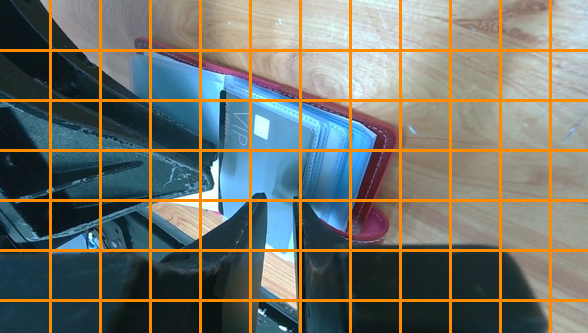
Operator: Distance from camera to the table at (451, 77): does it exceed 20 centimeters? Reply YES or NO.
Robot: NO.
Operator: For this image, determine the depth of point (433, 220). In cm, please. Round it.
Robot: 13 centimeters.
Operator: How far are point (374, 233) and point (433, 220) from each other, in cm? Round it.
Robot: 3 centimeters.
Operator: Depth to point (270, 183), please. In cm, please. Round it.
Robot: 16 centimeters.
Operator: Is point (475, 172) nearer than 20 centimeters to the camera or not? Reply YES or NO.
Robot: YES.
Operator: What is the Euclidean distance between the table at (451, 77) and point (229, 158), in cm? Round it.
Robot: 11 centimeters.
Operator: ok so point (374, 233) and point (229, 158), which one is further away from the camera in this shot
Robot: Point (229, 158).
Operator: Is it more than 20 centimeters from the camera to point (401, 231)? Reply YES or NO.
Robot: NO.
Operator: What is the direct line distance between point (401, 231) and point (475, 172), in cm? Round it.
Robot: 4 centimeters.
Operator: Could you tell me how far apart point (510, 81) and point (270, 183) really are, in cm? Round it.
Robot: 11 centimeters.
